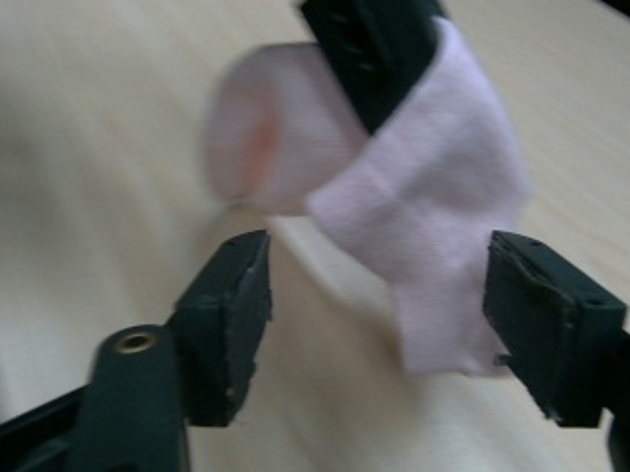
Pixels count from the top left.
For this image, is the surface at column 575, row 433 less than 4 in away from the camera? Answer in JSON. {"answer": false}
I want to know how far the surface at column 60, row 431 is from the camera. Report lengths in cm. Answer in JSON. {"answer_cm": 6.7}
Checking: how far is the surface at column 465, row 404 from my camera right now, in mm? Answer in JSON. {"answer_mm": 157}
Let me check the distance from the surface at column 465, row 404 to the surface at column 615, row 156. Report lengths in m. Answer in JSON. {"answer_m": 0.222}
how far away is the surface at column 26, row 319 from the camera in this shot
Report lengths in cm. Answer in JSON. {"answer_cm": 15.6}
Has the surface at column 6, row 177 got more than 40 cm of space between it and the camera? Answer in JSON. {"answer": false}
